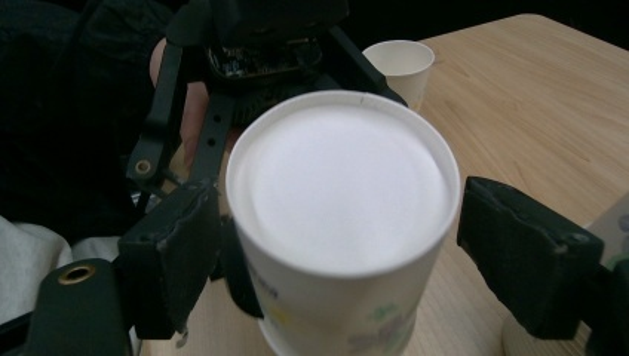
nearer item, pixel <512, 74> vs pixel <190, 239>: Pixel <190, 239>
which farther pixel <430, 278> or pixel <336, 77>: Pixel <430, 278>
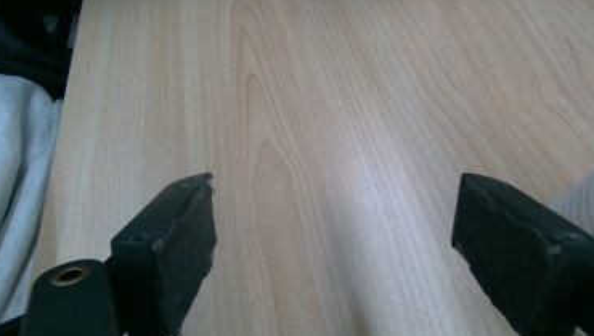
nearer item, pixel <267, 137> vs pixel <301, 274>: Pixel <301, 274>
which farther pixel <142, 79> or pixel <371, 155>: Pixel <142, 79>
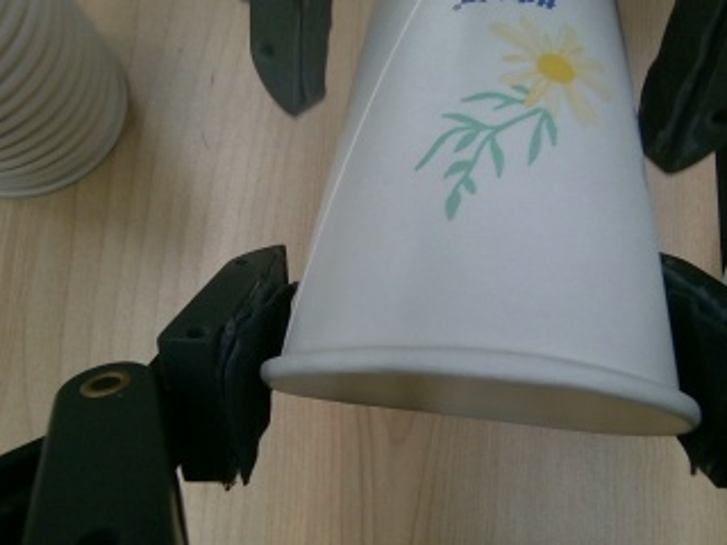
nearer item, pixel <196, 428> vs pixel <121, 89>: Pixel <196, 428>
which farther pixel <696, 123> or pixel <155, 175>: Pixel <155, 175>
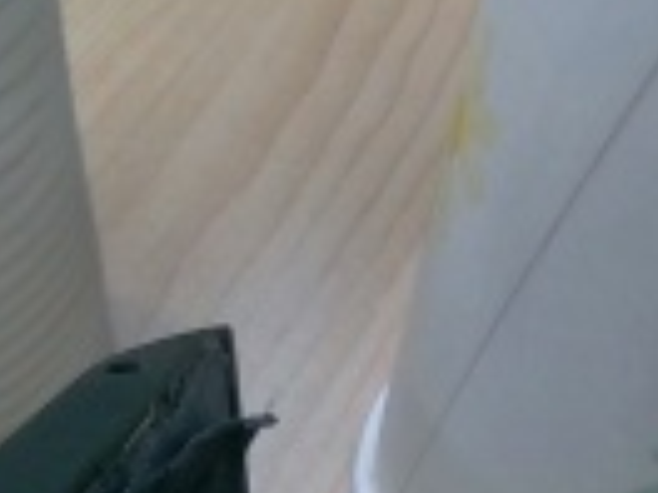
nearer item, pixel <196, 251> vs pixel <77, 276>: Pixel <77, 276>
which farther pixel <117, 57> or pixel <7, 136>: Pixel <117, 57>
